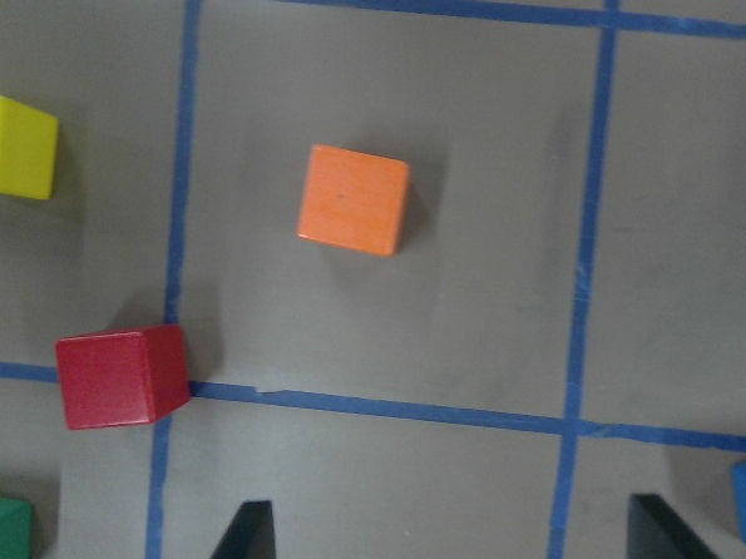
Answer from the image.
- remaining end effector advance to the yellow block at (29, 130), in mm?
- Roughly 165 millimeters.
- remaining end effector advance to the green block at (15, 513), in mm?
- Roughly 174 millimeters.
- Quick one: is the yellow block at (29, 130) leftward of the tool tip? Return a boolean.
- True
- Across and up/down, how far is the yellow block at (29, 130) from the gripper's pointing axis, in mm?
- Go 212 millimeters left and 131 millimeters up.
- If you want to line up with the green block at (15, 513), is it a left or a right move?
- Left, I think.
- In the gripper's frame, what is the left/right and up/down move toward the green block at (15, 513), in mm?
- You'd move 243 millimeters left and 88 millimeters down.
